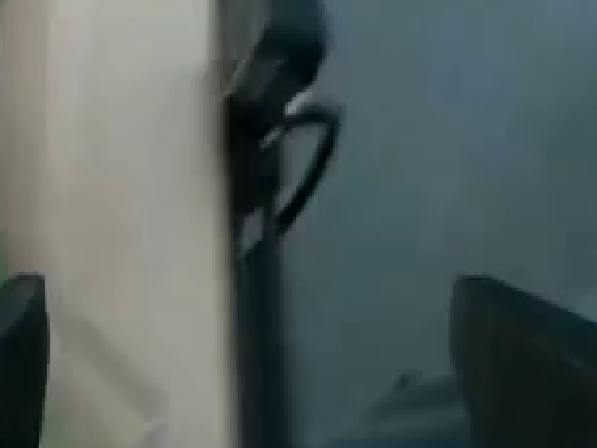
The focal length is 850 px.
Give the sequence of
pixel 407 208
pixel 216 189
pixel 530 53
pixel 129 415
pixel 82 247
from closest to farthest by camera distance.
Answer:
pixel 129 415 < pixel 82 247 < pixel 216 189 < pixel 407 208 < pixel 530 53

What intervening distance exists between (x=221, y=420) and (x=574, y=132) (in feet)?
5.119

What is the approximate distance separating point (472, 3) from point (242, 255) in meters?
1.657

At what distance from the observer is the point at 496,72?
67.97 inches

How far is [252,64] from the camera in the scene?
28.3 cm

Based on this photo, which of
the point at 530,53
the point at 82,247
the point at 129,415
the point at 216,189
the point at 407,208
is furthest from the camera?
the point at 530,53

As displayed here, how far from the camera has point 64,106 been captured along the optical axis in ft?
0.979

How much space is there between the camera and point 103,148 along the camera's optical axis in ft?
0.965

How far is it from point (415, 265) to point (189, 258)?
3.730ft

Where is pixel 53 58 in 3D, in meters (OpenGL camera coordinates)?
(-0.093, 0.062, -0.308)

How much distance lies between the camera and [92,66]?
1.027ft

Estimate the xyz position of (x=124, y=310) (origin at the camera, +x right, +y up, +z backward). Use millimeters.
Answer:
(-55, -27, -264)

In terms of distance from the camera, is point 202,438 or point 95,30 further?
point 95,30

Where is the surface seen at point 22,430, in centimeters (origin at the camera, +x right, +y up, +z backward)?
(-3.0, -2.3, -9.1)

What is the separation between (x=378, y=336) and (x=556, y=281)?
1.173 ft

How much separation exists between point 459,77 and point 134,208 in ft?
4.820

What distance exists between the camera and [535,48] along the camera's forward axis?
1.809 meters

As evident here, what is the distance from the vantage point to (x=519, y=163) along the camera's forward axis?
1.605 metres

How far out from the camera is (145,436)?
0.245m

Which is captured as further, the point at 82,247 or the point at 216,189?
the point at 216,189

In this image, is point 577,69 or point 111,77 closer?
point 111,77

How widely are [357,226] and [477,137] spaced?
35.1 cm

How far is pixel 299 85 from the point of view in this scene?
0.285m
